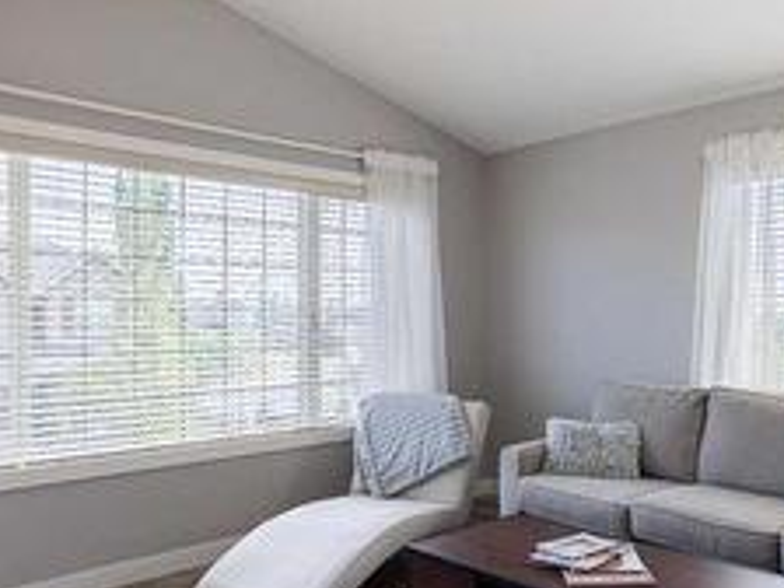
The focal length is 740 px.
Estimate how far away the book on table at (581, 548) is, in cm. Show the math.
Endpoints: (532, 551), (621, 549)
True size ≈ 27.9 cm
Apparent size = √((621 − 532)² + (551 − 549)²) = 89 px
Distance from the camera = focal length × true size ÷ apparent size = 740 × 27.9 ÷ 89 = 232.0 cm
